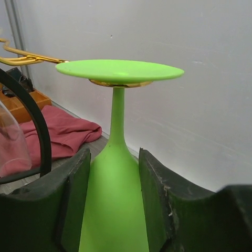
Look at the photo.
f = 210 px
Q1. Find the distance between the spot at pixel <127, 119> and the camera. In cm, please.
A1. 47.9

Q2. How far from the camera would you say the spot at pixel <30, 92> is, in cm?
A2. 64.0

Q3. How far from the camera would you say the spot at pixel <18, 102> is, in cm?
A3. 61.2

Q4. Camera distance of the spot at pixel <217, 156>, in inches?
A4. 13.6

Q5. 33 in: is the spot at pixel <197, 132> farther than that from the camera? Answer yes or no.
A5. No

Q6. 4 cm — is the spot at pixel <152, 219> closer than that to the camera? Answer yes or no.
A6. No

